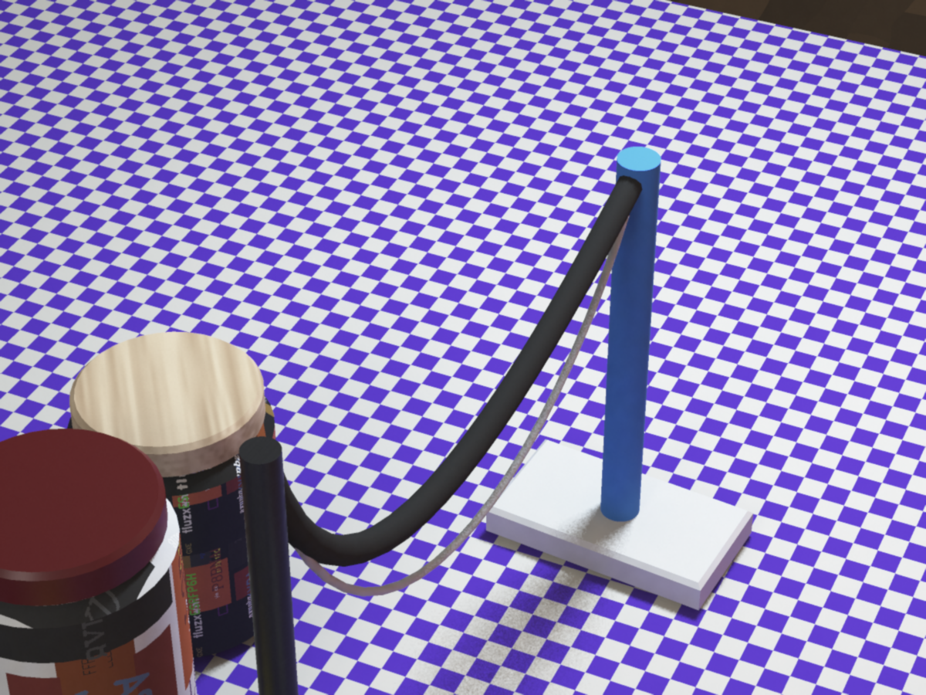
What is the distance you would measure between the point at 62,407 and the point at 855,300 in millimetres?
381

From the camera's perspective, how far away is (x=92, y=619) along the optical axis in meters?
0.73

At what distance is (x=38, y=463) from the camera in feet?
2.51

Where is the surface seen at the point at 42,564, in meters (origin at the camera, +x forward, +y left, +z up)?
(0.726, 0.136, -0.070)

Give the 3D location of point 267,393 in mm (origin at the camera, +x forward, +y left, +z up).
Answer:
(1033, 90, -21)

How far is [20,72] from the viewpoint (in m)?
1.26

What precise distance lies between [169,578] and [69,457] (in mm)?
55

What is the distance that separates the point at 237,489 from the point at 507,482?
0.11 meters

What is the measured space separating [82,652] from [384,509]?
249mm

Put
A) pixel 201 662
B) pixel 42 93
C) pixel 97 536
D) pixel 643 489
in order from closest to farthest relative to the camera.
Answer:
pixel 97 536, pixel 201 662, pixel 643 489, pixel 42 93

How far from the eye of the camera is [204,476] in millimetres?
843

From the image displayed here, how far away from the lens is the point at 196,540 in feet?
2.81

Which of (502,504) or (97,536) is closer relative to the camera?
(97,536)

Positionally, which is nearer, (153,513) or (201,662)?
(153,513)

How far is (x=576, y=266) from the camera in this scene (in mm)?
821

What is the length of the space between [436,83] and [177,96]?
0.469 ft

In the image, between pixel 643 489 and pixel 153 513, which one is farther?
pixel 643 489

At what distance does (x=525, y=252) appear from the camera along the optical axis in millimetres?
1121

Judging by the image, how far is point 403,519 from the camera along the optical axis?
2.431ft

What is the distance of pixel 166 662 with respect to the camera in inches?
30.37

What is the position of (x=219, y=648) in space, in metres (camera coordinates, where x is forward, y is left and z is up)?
(0.893, 0.097, -0.119)

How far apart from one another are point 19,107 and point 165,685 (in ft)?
1.76

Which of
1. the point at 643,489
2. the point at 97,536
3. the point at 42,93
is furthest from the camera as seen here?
the point at 42,93
